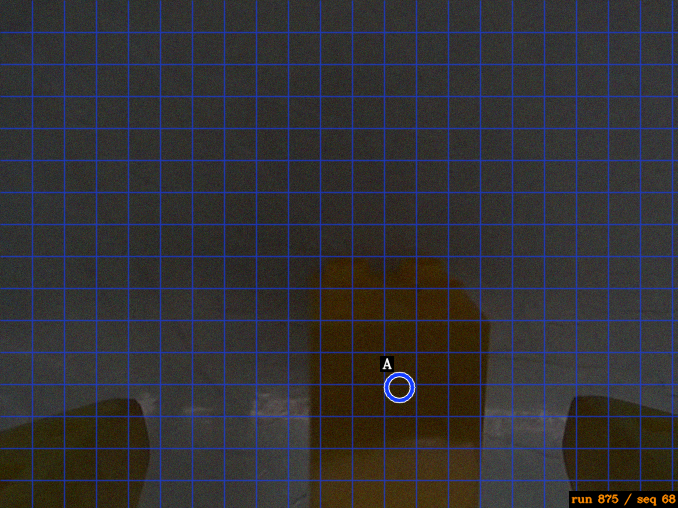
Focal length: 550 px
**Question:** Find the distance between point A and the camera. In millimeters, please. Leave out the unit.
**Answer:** 95

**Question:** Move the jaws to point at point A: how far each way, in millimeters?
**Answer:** 8 right / 5 up

